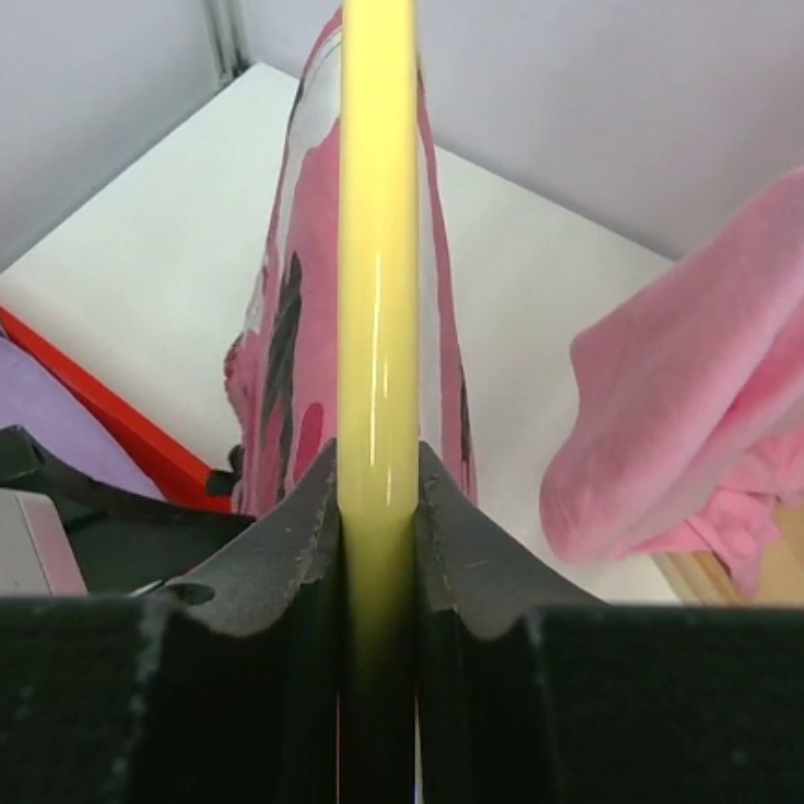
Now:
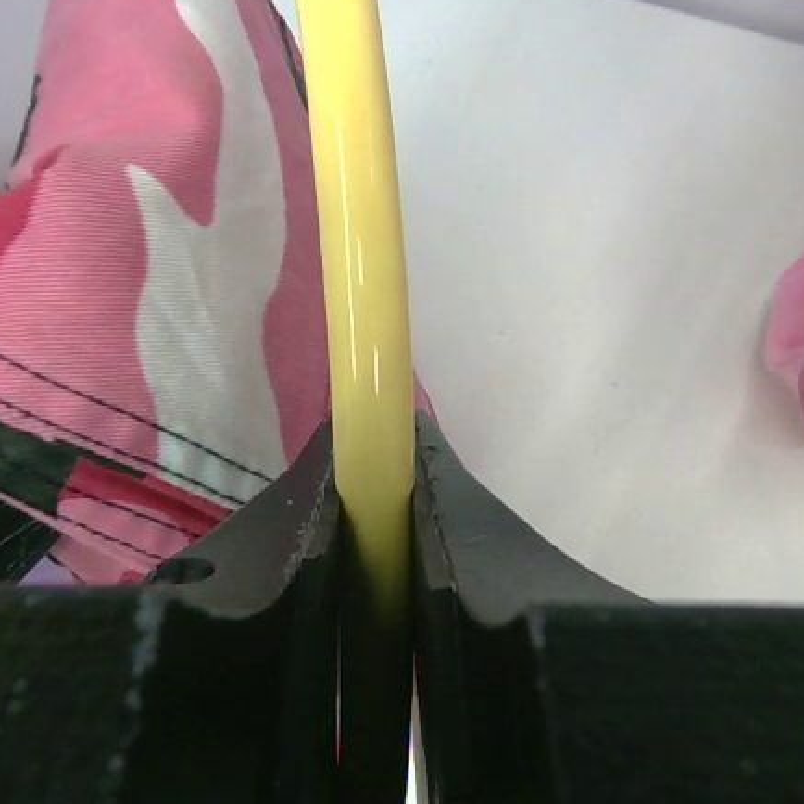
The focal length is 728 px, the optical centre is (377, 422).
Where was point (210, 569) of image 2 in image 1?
on the gripper
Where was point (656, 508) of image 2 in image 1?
hidden
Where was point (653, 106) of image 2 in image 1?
[508, 260]
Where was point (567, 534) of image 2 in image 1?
hidden
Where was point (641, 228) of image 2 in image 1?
[486, 359]
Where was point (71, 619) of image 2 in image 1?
on the gripper
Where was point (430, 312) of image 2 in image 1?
hidden
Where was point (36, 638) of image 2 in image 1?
on the gripper
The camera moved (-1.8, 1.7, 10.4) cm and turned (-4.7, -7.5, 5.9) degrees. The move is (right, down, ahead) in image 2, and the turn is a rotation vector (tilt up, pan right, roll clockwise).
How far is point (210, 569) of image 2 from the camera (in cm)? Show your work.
In image 1: it moves with the camera, so can't triangulate
Estimated depth: about 7.6 cm
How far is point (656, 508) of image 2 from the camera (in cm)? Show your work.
In image 1: hidden, so can't triangulate
Estimated depth: about 43.5 cm
